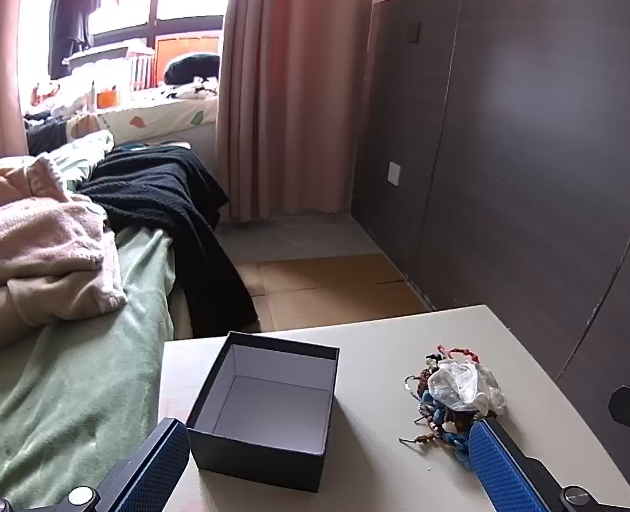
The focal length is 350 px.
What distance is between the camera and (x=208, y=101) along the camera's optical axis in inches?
58.43

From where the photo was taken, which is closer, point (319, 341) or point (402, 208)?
point (319, 341)

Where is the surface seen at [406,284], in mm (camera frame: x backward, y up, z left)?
(-1332, -107, -353)

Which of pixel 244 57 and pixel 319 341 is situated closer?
pixel 319 341

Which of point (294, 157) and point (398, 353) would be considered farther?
point (294, 157)

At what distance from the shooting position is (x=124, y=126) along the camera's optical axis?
55.34 inches

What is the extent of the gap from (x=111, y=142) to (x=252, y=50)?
69.0 centimetres

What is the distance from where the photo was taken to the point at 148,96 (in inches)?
64.61

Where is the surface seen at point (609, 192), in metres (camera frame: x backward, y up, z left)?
(-0.518, 0.161, -0.579)

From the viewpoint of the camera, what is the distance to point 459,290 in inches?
40.88

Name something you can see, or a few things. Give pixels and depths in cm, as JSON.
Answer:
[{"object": "bed", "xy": [38, 380], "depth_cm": 29.0}, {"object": "box", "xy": [267, 409], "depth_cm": 29.9}]

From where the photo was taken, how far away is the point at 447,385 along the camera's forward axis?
0.933ft

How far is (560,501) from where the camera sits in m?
0.051

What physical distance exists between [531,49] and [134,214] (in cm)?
98.6

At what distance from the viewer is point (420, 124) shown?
1190mm

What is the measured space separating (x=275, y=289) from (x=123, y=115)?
110.9 centimetres

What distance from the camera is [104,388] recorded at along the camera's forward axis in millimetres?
296

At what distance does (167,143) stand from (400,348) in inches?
57.38
